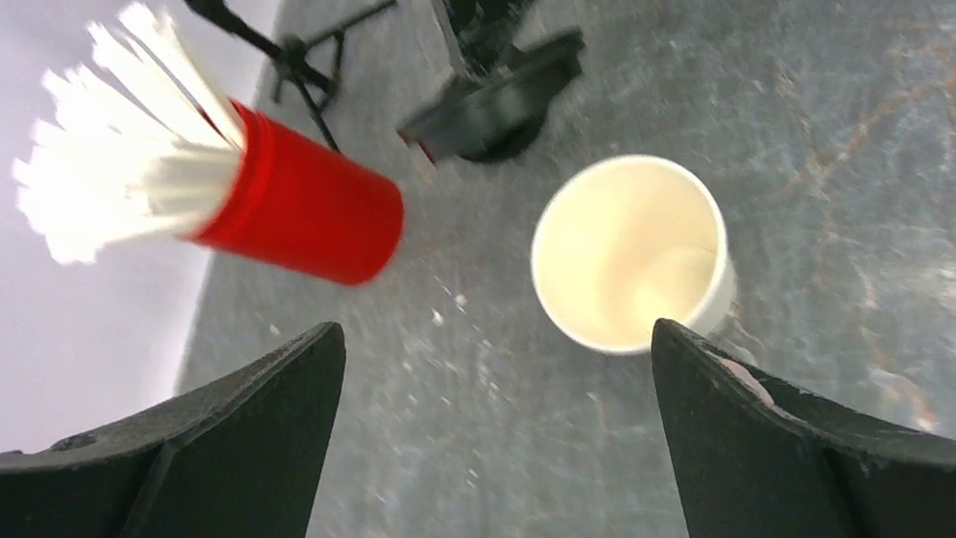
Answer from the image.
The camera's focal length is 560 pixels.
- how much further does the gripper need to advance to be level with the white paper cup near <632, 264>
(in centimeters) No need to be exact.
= 13
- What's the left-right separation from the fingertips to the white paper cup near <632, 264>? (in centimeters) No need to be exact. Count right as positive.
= 8
